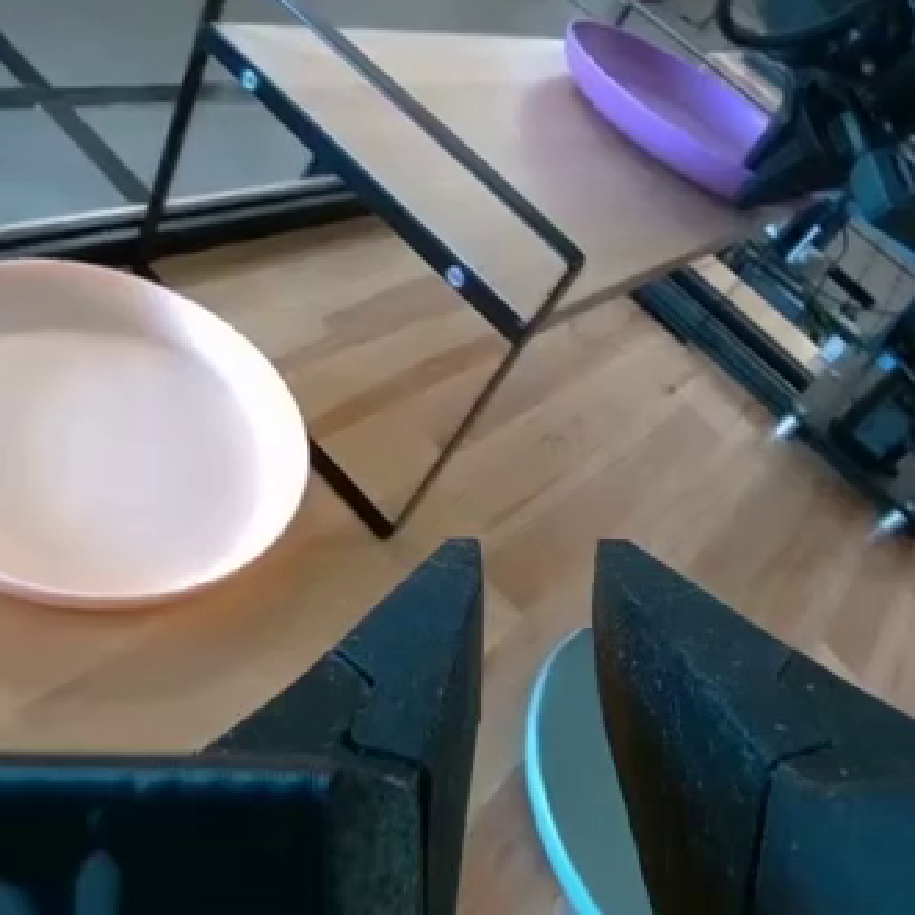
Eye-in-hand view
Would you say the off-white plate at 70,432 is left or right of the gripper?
left
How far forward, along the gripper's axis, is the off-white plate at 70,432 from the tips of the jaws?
266 millimetres
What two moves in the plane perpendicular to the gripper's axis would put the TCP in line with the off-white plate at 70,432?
left 184 millimetres, down 80 millimetres
